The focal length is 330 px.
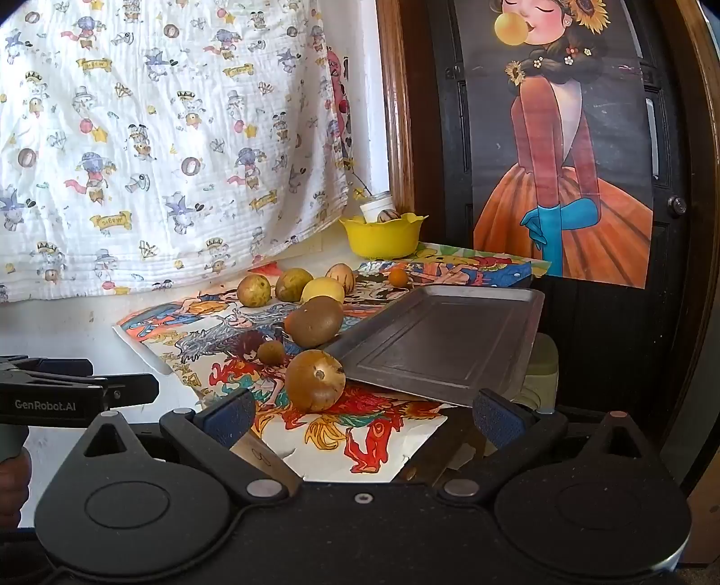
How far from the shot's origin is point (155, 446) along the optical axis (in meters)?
0.073

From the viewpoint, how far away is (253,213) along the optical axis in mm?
615

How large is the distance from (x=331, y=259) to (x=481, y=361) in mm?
589

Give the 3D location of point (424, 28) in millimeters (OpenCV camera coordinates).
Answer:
(204, -939, 815)

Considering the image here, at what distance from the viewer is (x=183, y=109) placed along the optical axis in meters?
0.456

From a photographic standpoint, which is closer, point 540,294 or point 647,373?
point 540,294

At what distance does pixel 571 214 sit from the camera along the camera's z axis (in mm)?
839

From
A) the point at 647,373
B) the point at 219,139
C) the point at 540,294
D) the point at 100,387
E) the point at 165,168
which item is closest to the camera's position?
the point at 100,387

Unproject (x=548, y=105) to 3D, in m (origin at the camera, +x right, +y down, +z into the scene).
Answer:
(0.556, -0.614, 0.758)

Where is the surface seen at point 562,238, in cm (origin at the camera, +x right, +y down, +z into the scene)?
(60.5, -21.9, 87.8)

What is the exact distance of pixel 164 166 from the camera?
458 millimetres

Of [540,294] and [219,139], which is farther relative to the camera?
[219,139]

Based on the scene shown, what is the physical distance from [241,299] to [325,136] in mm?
484

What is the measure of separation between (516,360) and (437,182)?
839 millimetres

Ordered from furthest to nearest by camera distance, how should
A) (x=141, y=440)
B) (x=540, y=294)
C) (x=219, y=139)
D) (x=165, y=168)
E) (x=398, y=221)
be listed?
(x=398, y=221) > (x=219, y=139) > (x=165, y=168) > (x=540, y=294) > (x=141, y=440)

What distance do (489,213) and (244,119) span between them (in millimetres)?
774

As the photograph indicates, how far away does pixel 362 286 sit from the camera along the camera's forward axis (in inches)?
23.81

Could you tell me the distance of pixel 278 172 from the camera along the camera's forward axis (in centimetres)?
64.2

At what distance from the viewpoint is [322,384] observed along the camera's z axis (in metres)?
0.249

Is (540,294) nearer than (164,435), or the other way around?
(164,435)

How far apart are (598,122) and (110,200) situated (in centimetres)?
118.6

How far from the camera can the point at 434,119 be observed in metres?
0.941

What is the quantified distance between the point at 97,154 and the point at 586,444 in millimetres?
619
